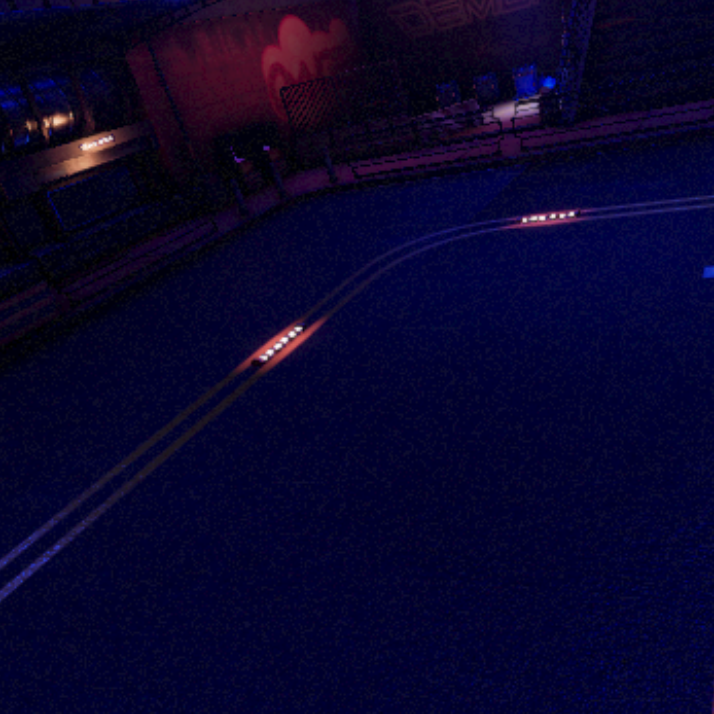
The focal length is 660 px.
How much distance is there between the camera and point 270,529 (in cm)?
627

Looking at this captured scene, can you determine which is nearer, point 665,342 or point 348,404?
point 665,342

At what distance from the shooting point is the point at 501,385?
729 cm

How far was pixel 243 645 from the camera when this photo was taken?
511cm

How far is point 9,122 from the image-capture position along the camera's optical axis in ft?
58.0

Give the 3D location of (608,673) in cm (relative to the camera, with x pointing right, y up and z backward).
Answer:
(155, -195, -391)

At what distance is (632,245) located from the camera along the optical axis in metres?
9.78

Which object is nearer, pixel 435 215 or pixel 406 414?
pixel 406 414

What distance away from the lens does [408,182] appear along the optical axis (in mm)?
18673

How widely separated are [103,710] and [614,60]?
20961 mm

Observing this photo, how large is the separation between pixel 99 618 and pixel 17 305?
976cm

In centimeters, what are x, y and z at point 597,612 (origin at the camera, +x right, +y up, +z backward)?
(164, -173, -431)

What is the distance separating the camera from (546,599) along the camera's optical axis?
4.54m

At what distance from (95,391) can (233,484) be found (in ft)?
15.2

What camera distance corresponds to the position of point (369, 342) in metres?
9.43

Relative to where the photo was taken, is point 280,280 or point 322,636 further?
point 280,280

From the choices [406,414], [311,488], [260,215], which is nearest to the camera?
[311,488]

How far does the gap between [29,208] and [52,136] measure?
89.0 inches

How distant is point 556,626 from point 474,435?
250cm

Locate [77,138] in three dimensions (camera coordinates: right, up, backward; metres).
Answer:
(-7.95, 6.33, -20.11)

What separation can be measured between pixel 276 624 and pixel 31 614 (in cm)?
253

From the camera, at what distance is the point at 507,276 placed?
1014 centimetres

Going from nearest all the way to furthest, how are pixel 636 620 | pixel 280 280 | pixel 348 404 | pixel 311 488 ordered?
pixel 636 620, pixel 311 488, pixel 348 404, pixel 280 280
